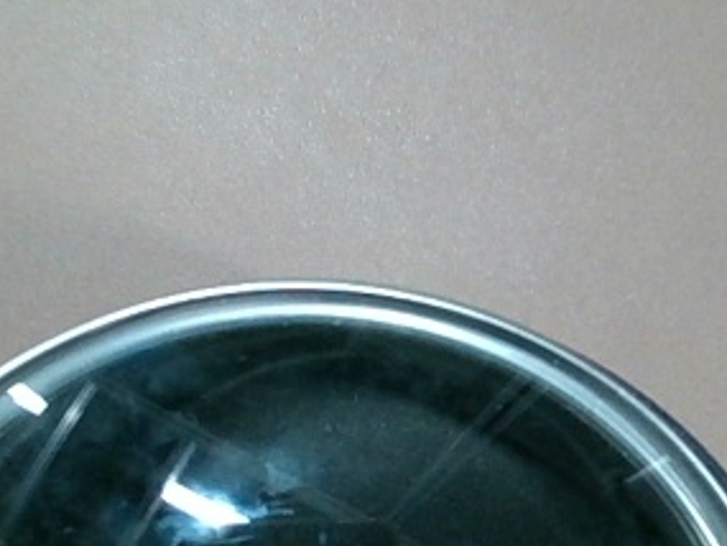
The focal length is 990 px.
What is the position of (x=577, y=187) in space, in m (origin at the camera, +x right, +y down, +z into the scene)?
(0.053, -0.021, 0.249)

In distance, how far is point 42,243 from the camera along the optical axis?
253mm

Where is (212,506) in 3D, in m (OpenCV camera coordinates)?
(-0.026, 0.041, 0.170)

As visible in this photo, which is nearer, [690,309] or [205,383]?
[205,383]

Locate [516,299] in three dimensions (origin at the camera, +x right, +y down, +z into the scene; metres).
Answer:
(0.038, 0.007, 0.248)

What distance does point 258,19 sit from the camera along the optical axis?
0.836ft

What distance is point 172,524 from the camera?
16.9 centimetres

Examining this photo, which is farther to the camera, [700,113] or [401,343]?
[700,113]

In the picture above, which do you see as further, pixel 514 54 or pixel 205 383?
pixel 514 54

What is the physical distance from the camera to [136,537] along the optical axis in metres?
0.168

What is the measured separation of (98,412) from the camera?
167 mm

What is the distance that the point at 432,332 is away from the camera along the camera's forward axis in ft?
0.543

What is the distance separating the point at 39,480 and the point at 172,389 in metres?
0.028

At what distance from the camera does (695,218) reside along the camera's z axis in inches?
9.76

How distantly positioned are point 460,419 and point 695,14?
0.134 metres

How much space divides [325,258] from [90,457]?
0.096 meters

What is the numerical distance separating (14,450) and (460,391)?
3.00 inches

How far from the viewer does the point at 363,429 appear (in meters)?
0.176

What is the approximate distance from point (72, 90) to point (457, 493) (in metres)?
0.146

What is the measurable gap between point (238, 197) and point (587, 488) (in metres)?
0.122

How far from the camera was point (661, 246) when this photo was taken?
248mm
